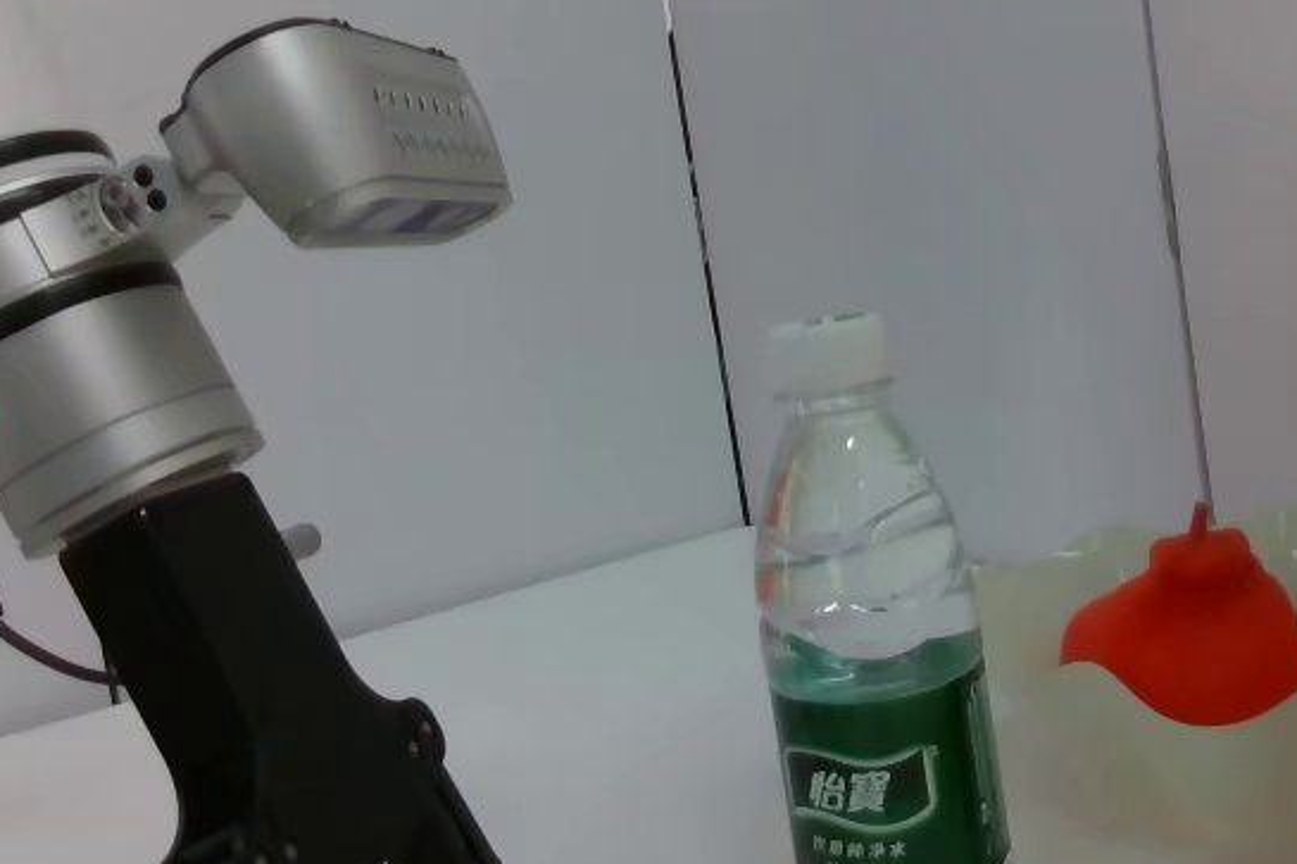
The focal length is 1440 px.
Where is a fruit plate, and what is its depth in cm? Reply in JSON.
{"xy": [1255, 791], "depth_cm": 45.3}
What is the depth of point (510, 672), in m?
0.738
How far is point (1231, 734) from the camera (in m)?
0.448
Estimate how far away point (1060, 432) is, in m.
0.742
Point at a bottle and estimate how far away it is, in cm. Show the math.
Position in the image: (862, 577)
Edges: (762, 627), (970, 596)
Span in pixels = sqrt((970 - 762)**2 + (627 - 596)**2) = 210 px
Physical span ~ 5.7 cm
Distance = focal length * physical span / span in pixels = 1440 * 5.7 / 210 = 39.1 cm
